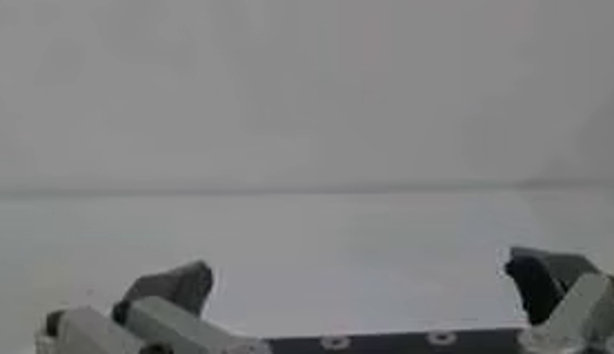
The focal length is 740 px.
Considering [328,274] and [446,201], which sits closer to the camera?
[328,274]

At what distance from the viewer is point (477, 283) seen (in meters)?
0.486

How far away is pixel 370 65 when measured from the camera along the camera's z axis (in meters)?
0.593

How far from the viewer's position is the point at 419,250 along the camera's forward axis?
0.535 m

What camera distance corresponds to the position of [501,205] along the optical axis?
1.977 ft

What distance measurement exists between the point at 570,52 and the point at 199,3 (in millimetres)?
303

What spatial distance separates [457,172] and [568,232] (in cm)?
11.2

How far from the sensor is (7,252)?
0.544 metres

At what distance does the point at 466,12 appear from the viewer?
57.4cm

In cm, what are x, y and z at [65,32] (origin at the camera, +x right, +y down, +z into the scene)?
(-19.4, -11.7, 58.6)

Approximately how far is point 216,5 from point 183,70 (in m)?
0.061

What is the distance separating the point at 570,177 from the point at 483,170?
76mm

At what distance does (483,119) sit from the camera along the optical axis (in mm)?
609

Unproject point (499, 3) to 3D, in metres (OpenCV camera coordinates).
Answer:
(0.154, -0.138, 0.570)

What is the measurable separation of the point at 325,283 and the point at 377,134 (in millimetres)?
171

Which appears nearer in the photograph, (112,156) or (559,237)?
(559,237)

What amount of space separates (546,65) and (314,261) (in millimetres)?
251

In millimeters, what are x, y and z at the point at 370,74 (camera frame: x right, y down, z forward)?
(52, -84, 596)

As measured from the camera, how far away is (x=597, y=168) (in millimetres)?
624

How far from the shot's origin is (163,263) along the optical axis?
520 mm
